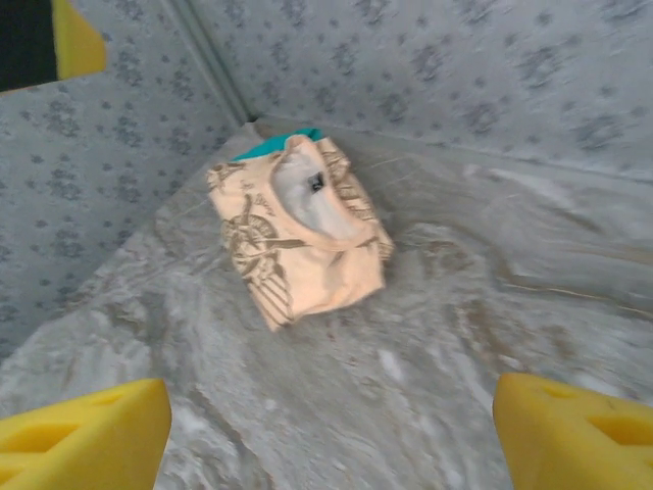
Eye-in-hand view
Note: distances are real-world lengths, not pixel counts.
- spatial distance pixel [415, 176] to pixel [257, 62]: 0.319 m
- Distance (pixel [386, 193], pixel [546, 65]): 0.201 m
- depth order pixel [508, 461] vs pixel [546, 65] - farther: pixel [546, 65]
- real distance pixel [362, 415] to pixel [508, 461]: 0.253 m
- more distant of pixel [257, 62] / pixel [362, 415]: pixel [257, 62]
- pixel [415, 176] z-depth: 0.476 m
